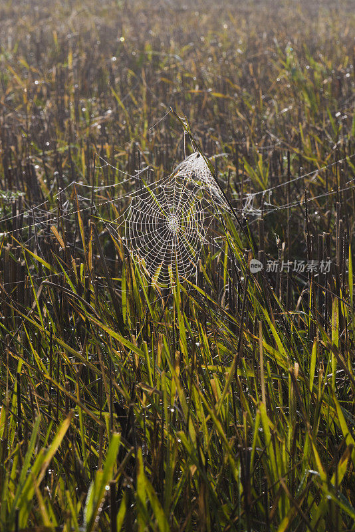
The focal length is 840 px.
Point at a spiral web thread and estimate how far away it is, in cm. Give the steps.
Location: (166, 229)
Edges: (161, 286), (173, 176)
Span in pixels = √((173 − 161)² + (286 − 176)²) = 111 px
Real span ≈ 23.0 cm
Distance from the camera = focal length × real span / span in pixels = 840 × 23.0 / 111 = 174.1 cm
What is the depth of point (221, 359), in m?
1.424
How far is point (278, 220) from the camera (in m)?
2.056
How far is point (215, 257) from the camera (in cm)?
163.9
